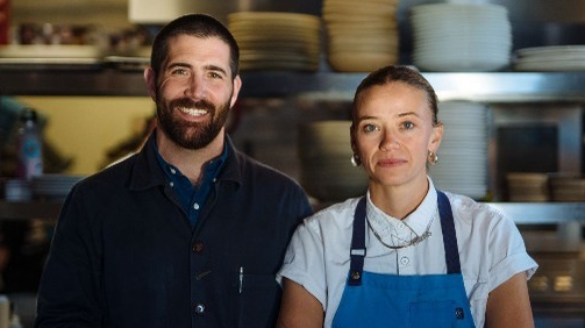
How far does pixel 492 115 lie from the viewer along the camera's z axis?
4.62m

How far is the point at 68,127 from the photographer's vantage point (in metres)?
5.63

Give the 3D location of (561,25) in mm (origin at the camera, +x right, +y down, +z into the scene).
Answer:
(1051, -544, 3855)

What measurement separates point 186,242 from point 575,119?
287cm

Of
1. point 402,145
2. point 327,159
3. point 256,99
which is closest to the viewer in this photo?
point 402,145

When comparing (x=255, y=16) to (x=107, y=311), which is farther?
(x=255, y=16)

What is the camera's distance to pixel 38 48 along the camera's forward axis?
5300 millimetres

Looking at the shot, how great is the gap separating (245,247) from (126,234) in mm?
272

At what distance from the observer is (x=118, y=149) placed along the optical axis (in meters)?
5.54

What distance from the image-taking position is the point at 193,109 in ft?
7.02

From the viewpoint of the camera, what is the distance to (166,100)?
2.15 meters

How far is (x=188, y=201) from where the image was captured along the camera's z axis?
2.26m

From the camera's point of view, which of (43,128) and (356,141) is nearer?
(356,141)

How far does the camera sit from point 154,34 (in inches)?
175

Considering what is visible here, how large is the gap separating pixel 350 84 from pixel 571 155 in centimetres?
172

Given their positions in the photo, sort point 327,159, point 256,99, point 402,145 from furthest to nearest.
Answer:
1. point 256,99
2. point 327,159
3. point 402,145

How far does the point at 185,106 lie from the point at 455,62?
1416 mm

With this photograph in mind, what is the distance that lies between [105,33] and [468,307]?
3.63 meters

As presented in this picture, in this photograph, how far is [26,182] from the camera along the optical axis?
134 inches

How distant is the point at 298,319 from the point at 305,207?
1.14ft

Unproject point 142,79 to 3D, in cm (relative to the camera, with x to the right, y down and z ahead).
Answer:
(-51, -29, 339)

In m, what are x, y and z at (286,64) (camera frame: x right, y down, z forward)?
(-0.02, -0.33, 3.33)
